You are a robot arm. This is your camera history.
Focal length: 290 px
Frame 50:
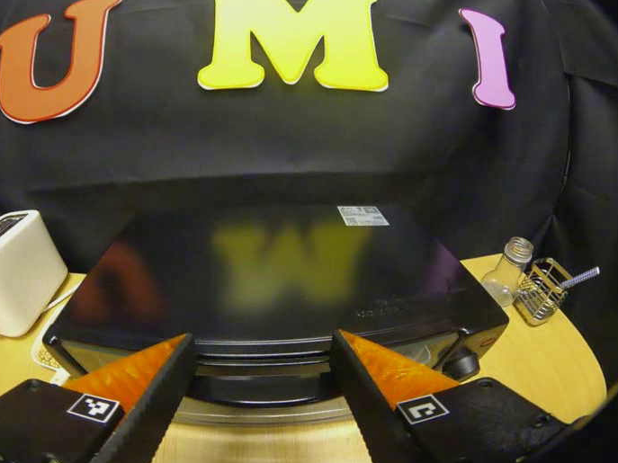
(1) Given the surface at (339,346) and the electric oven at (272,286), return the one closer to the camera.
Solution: surface at (339,346)
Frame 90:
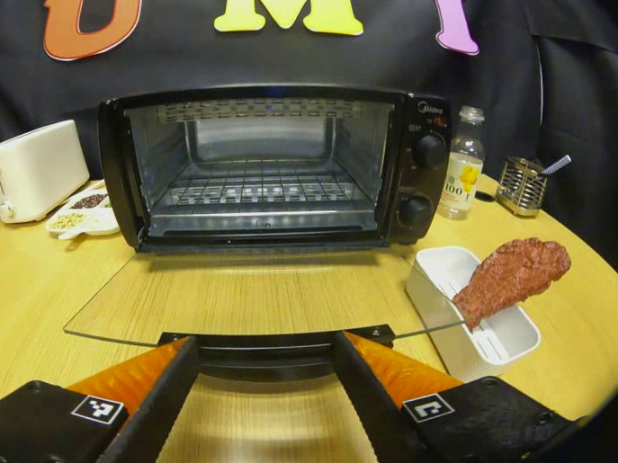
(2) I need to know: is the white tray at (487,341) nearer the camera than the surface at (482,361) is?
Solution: No.
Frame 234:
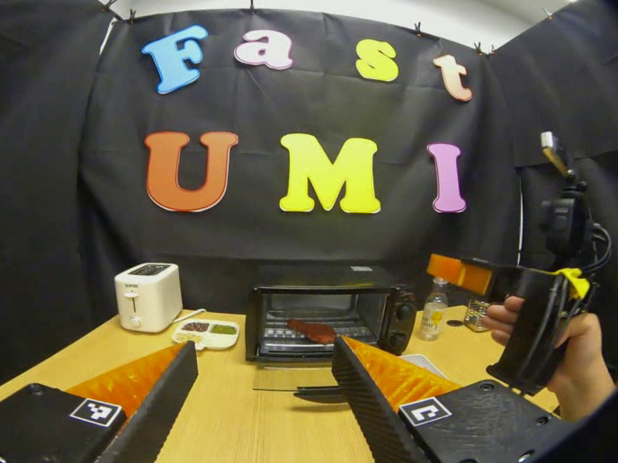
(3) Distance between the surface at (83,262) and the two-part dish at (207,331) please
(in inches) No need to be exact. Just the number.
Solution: 21
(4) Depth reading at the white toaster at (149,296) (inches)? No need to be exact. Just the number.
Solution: 22
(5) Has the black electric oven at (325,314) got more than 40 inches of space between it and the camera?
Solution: No.
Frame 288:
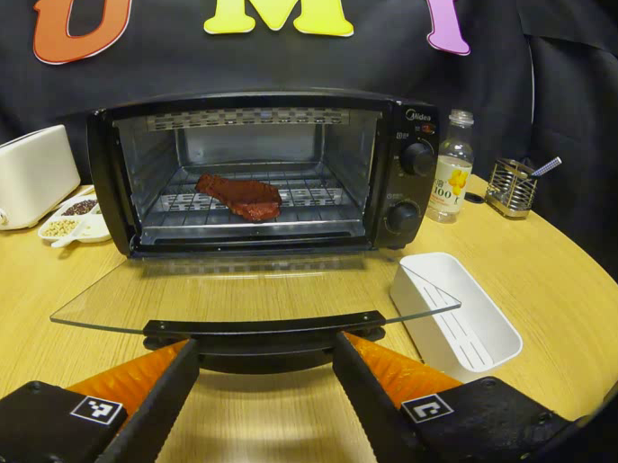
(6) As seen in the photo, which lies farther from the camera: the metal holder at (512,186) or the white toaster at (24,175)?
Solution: metal holder
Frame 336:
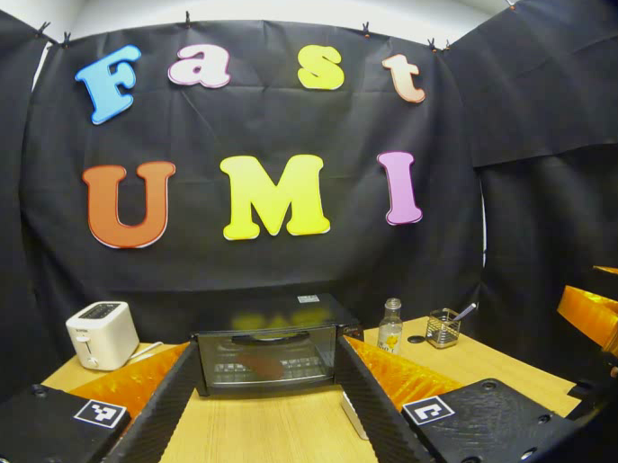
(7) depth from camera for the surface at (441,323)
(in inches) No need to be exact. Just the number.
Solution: 26
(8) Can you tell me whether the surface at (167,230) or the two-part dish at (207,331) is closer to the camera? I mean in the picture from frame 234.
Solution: two-part dish at (207,331)
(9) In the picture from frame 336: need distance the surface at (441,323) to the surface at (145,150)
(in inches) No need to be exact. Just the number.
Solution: 40
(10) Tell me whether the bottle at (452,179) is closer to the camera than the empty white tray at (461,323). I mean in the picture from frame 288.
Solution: No.
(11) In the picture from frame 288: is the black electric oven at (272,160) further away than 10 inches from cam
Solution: Yes.
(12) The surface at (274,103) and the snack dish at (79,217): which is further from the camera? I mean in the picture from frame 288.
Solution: snack dish at (79,217)
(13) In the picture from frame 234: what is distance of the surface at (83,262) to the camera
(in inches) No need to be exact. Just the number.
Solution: 28
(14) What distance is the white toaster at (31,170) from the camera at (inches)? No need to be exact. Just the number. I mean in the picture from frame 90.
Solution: 11
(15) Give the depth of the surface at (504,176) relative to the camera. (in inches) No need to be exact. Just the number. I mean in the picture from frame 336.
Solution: 36
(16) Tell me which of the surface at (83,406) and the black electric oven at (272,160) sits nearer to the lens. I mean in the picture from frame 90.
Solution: surface at (83,406)
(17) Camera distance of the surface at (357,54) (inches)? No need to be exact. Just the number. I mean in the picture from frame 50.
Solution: 15
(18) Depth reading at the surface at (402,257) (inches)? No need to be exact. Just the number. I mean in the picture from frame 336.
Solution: 38
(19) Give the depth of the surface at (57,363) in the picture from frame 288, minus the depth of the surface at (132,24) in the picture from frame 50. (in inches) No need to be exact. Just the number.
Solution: -5
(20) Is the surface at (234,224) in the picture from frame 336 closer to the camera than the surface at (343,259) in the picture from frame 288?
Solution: No.
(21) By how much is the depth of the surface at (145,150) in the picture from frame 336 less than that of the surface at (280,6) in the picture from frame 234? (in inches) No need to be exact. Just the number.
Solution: 5
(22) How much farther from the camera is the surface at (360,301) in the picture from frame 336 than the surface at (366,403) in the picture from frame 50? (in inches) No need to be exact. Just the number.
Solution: 33
